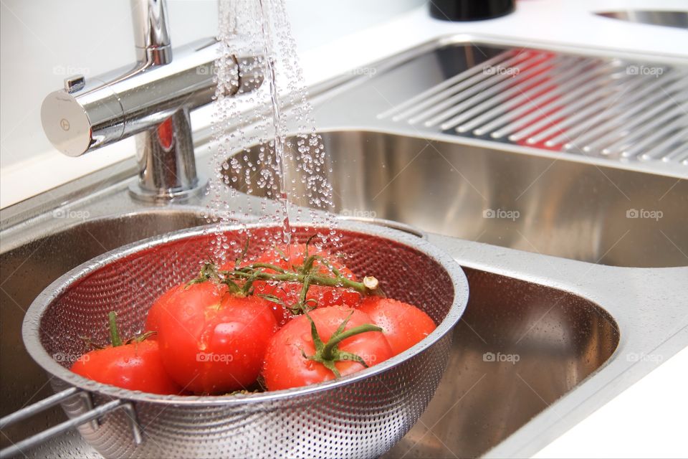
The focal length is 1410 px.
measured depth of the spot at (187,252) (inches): 35.2
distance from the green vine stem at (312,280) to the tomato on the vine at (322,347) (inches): 2.8
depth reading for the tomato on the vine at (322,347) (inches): 28.8
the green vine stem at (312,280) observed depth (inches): 31.3
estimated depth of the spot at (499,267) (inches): 37.3
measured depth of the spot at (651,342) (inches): 33.2
